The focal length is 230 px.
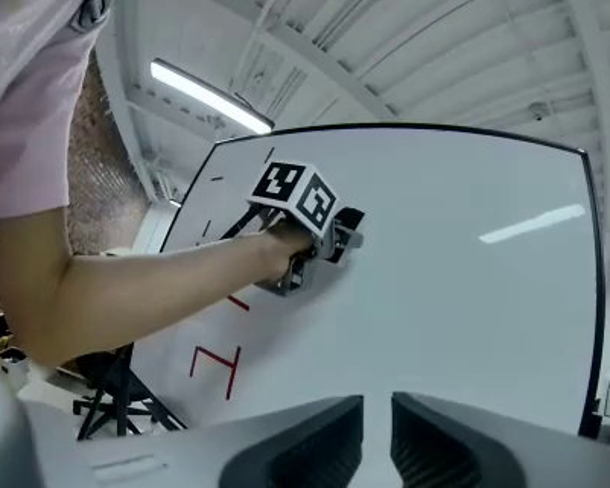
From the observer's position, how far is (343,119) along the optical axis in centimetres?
206.7

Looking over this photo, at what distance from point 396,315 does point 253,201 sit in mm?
274

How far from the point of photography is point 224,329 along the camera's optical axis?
0.524m

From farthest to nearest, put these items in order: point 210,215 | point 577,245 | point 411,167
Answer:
point 210,215
point 411,167
point 577,245

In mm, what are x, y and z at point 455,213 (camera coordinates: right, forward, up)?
(272, 364, 66)

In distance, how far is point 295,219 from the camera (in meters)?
0.278

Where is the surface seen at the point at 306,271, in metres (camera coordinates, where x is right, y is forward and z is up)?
(0.001, 0.317, -0.037)

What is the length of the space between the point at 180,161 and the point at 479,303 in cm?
455.8

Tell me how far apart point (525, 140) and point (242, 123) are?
2048 millimetres

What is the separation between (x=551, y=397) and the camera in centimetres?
16.2

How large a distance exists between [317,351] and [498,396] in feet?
1.035

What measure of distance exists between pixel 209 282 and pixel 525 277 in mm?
453

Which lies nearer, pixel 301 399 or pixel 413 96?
pixel 301 399

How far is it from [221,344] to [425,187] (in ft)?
1.852

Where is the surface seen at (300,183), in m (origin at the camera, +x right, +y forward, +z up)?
(-0.006, 0.257, 0.067)

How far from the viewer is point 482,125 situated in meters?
1.402

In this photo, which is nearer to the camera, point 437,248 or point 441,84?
point 437,248

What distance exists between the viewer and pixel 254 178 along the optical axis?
0.699 metres

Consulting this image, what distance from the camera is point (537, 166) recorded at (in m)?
0.319

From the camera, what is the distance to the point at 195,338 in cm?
56.4

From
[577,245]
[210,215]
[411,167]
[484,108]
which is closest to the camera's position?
[577,245]

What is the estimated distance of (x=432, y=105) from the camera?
151.6 centimetres

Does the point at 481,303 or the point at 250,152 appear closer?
the point at 481,303
